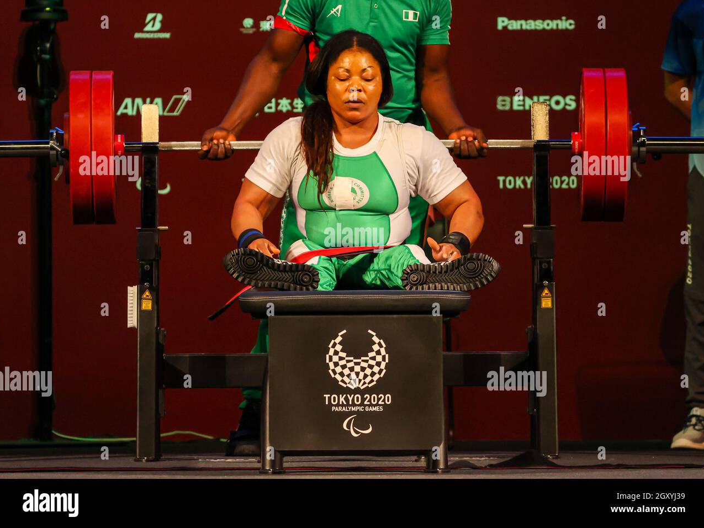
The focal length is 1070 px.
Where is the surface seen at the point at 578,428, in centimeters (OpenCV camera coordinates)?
(104, 75, 492)

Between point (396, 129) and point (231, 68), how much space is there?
5.30 feet

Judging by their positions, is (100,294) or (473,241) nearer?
(473,241)

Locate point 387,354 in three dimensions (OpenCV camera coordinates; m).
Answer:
(0.09, 0.23, 2.78)

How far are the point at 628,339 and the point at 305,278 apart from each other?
2.32 m

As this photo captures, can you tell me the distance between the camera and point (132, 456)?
147 inches

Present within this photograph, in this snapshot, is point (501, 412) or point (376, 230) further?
point (501, 412)

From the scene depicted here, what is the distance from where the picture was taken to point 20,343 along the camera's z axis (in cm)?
483

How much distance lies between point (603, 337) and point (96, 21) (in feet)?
8.85

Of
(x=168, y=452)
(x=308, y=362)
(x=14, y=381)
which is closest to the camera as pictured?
(x=308, y=362)

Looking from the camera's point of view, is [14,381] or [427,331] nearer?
[427,331]

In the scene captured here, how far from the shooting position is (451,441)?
4671mm

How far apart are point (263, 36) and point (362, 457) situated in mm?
2131

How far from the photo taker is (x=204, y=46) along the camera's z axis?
4.86m

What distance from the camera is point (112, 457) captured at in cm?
372

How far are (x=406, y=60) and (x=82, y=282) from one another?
1.97m

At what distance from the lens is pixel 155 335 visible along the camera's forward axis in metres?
3.34

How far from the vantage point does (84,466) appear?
3.30 meters

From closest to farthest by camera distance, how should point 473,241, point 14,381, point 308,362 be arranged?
point 308,362 → point 473,241 → point 14,381

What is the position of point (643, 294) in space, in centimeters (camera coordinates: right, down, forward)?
(132, 14, 486)

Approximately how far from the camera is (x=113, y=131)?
338 cm

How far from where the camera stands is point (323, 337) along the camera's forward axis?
9.13 ft

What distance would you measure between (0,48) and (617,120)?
2.85m
